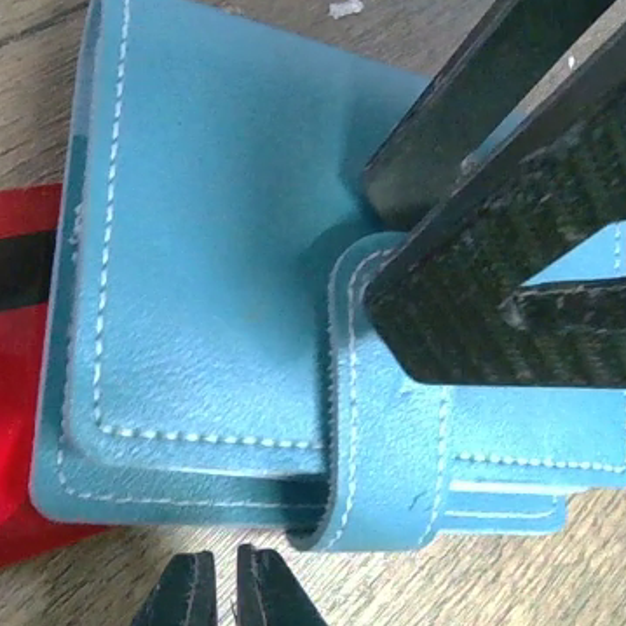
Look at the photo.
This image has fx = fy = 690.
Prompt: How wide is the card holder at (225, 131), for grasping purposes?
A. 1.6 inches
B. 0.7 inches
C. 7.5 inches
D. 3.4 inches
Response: A. 1.6 inches

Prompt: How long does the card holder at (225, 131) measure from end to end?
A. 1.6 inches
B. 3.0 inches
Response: B. 3.0 inches

